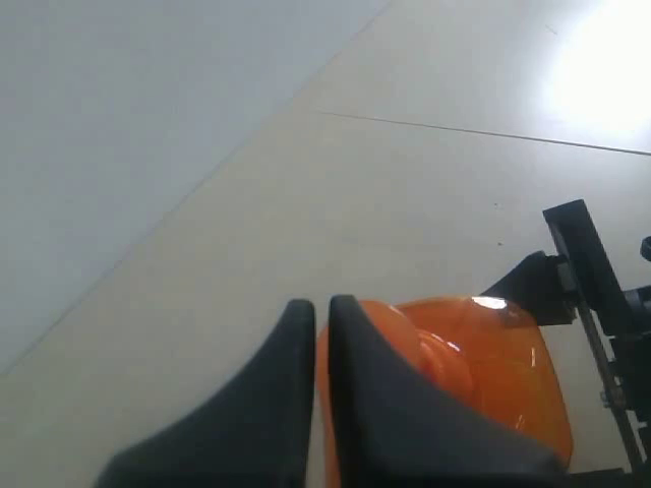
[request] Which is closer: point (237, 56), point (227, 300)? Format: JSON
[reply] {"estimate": "point (227, 300)"}
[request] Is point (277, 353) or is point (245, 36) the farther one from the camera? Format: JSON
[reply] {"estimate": "point (245, 36)"}
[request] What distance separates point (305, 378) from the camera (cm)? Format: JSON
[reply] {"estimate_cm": 8.2}
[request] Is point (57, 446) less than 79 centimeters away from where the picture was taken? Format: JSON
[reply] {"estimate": true}
